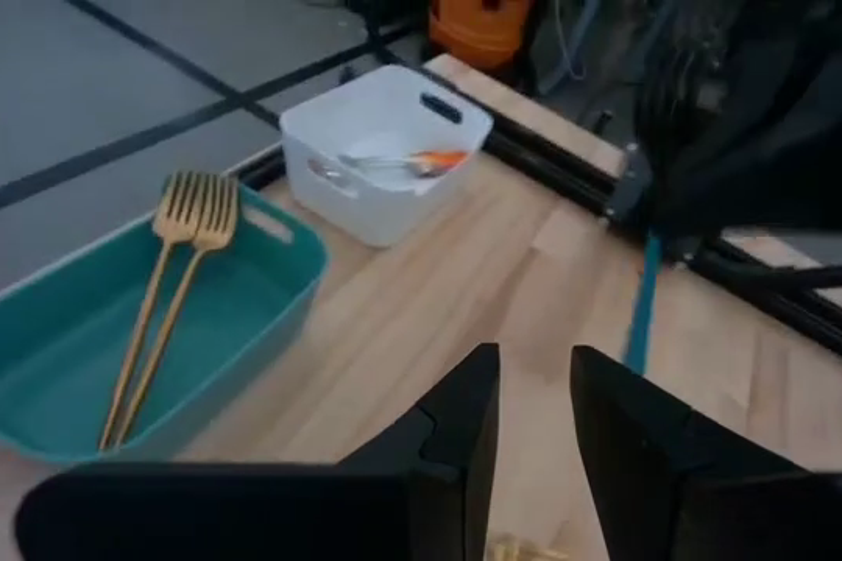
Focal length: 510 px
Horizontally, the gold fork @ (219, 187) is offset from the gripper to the left.
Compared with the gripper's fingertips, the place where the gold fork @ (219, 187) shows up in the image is higher.
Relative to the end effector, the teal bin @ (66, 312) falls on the left.
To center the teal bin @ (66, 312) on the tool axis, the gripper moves 300 mm to the left and 76 mm down.
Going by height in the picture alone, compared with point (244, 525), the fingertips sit higher.
